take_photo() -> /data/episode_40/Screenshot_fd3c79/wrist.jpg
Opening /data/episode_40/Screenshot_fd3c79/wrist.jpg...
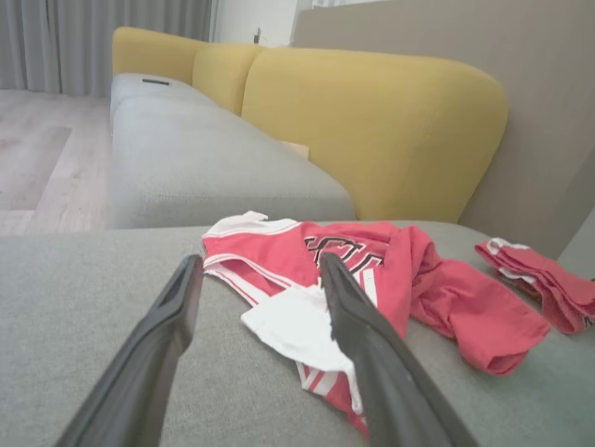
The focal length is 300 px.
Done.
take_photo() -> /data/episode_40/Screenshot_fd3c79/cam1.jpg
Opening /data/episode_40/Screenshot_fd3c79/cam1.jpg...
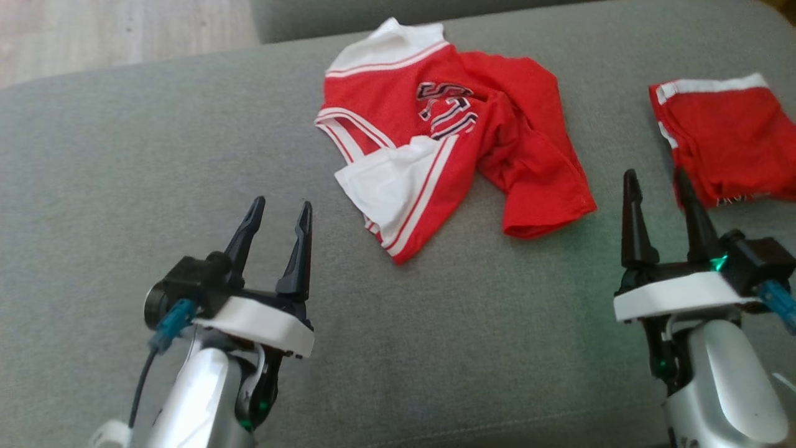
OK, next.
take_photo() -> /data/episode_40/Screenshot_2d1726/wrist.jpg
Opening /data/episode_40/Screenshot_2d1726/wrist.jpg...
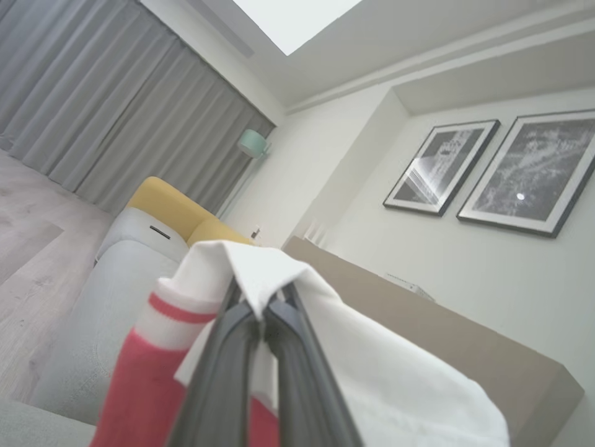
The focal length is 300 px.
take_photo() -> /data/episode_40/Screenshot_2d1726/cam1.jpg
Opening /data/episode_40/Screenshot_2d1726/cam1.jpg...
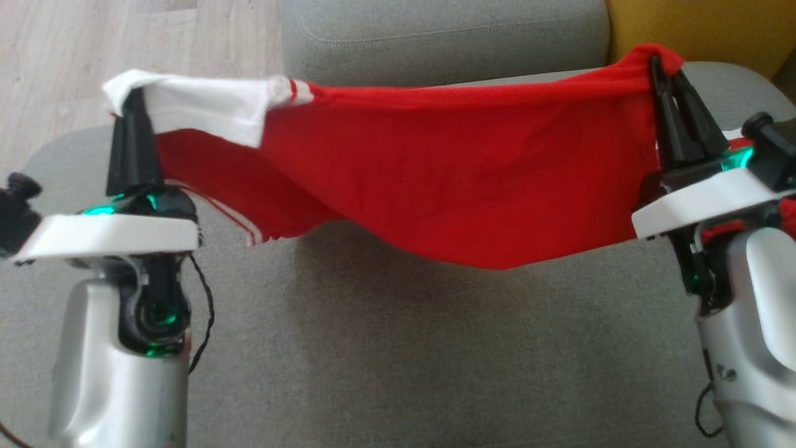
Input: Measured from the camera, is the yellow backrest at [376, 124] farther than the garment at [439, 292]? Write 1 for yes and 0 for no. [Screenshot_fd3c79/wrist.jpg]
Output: 1
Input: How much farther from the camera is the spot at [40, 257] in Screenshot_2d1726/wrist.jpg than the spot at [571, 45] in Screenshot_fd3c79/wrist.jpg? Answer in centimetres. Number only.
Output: 63.8
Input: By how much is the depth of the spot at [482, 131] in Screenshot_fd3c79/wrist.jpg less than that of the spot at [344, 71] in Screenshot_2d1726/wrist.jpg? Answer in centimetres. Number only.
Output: 211.8
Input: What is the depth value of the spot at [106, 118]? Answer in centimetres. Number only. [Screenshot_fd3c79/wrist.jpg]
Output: 223.4
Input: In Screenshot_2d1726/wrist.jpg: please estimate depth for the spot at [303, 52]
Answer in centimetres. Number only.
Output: 294.6
